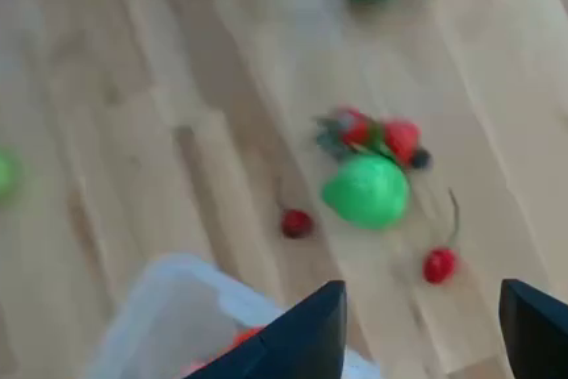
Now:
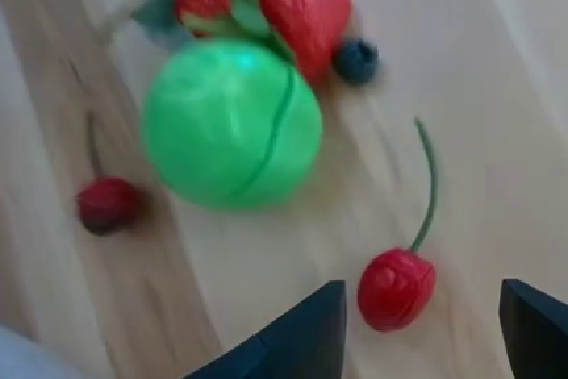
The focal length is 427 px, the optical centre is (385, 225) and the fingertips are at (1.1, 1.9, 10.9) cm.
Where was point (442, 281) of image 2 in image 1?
[461, 261]
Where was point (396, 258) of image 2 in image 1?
[440, 251]
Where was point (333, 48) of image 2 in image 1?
[413, 155]
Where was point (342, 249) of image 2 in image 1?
[413, 248]
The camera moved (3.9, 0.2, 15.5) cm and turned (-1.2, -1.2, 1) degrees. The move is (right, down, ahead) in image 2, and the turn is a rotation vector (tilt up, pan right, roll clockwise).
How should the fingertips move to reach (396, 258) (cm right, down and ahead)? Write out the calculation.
Match in image 1: (440, 251)
Lens distortion: small
Without the rotation = (440, 251) rotated by (1.2, 1.2, -1) degrees = (449, 241)
Shift in x = 449 − 396 = 53 px
Pixels from centre = 449 − 385 = 64 px
Depth = (focal length × move right − pixels from centre × move ahead) / shift = (427 × 3.9 − 64 × 15.5) / 53 = (1665.3 − 992) / 53 = 673.3 / 53 = 12.7 cm
Right of the camera = (x − centre x) × depth / focal length = (396 − 385) × 12.7 / 427 = 0.3 cm
Down from the camera = (y − centre y) × depth / focal length = (258 − 225) × 12.7 / 427 = 1.0 cm
From the fingertips = (right, down, depth) − fingertips = (0.3, 1.0, 12.7) − (1.1, 1.9, 10.9) = (-0.8, -0.9, 1.8) cm
Between the fingers? no
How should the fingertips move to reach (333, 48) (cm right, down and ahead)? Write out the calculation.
Match in image 1: (413, 155)
Lens distortion: small
Without the rotation = (413, 155) rotated by (1.2, 1.2, -1) degrees = (421, 145)
Shift in y = 145 − 48 = 97 px
Pixels from centre = 145 − 225 = -80 px
Depth = (focal length × move down − pixels from centre × move ahead) / shift = (427 × 0.2 − (-80) × 15.5) / 97 = (85.4 − (-1240)) / 97 = 1325.4 / 97 = 13.7 cm
Right of the camera = (x − centre x) × depth / focal length = (333 − 385) × 13.7 / 427 = -1.7 cm
Down from the camera = (y − centre y) × depth / focal length = (48 − 225) × 13.7 / 427 = -5.7 cm
From the fingertips = (right, down, depth) − fingertips = (-1.7, -5.7, 13.7) − (1.1, 1.9, 10.9) = (-2.8, -7.6, 2.8) cm
Between the fingers? no
